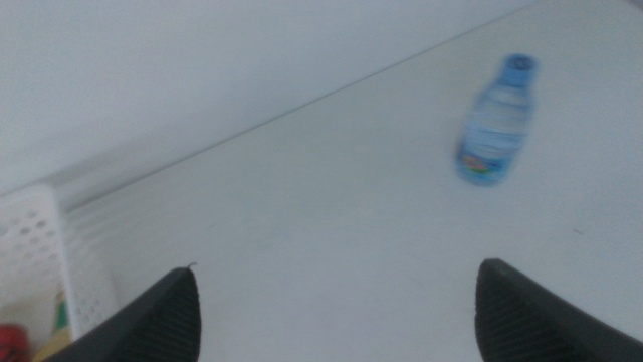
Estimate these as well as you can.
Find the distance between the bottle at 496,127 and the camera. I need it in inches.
17.6 in
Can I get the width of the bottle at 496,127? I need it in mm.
59 mm
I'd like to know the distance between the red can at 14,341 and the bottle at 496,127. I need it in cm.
51.7 cm
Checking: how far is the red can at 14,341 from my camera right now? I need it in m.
0.445 m
